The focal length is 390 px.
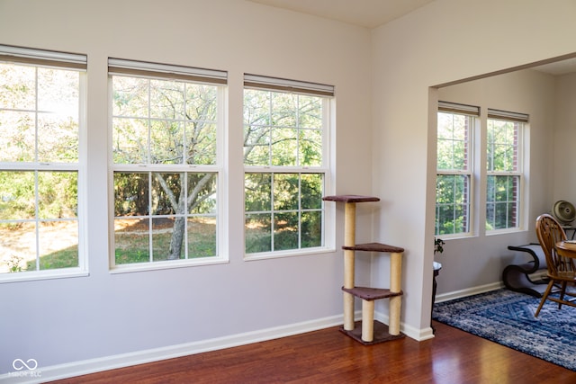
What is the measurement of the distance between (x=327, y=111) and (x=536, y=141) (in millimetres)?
3346

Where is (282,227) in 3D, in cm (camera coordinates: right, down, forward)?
(-5, 33, 353)

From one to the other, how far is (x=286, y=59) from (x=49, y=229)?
228 cm

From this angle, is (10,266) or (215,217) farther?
(215,217)

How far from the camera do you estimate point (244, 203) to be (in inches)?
129

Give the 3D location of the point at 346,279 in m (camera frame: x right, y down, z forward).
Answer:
(0.53, 0.79, 3.55)

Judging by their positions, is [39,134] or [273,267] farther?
[273,267]

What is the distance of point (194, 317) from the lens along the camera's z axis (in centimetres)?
308

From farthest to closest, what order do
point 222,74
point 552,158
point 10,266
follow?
point 552,158, point 222,74, point 10,266

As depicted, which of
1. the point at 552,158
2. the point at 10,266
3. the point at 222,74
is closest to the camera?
the point at 10,266

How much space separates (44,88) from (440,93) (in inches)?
145

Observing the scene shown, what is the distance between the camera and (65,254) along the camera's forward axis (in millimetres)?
2756

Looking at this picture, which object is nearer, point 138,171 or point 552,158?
point 138,171

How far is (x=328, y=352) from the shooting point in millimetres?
3102

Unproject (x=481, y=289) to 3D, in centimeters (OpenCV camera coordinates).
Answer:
(234, 118, 473)

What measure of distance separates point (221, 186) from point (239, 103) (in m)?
0.70

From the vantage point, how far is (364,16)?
3.54 m

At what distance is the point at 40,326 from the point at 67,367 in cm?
34

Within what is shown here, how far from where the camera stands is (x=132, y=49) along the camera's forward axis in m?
2.83

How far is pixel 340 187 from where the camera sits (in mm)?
3693

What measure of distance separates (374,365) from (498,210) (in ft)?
10.3

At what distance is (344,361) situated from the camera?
9.72 feet

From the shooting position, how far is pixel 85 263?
2.78m
